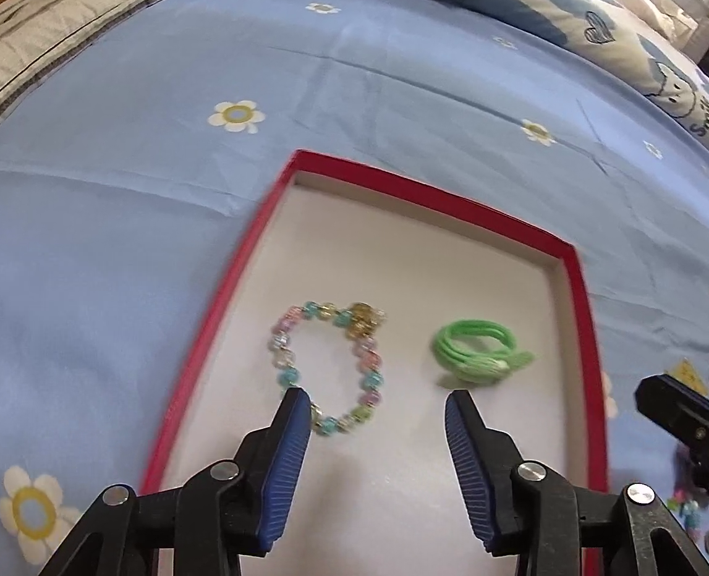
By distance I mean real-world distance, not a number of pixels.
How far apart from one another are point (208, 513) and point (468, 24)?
751mm

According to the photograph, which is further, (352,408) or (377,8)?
(377,8)

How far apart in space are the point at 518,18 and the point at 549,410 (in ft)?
2.459

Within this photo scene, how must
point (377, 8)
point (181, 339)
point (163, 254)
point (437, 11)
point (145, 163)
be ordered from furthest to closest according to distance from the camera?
1. point (437, 11)
2. point (377, 8)
3. point (145, 163)
4. point (163, 254)
5. point (181, 339)

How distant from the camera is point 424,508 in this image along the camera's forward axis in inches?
6.14

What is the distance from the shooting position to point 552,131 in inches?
15.18

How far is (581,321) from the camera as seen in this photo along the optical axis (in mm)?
219

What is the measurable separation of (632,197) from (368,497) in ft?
1.442

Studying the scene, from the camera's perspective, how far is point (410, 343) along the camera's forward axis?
20.5 centimetres

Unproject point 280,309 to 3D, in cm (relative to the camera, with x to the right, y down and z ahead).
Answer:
(-3.9, 1.1, 20.0)

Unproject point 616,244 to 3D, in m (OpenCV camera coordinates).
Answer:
(0.251, -0.045, 0.303)

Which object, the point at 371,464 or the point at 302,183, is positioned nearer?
the point at 371,464

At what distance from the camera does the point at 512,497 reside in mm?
66

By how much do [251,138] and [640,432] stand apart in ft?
1.189

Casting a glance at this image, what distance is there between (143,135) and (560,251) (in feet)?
1.092

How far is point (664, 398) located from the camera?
0.116m

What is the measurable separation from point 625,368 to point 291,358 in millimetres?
240

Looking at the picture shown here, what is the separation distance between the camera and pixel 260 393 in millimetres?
172

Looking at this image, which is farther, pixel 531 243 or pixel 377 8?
pixel 377 8

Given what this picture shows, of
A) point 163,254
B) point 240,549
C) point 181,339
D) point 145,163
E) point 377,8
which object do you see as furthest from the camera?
point 377,8

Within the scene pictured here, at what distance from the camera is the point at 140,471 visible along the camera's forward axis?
0.137 meters

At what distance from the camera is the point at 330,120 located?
30.0 cm

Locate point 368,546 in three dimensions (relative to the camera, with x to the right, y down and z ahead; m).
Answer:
(0.004, 0.114, 0.141)
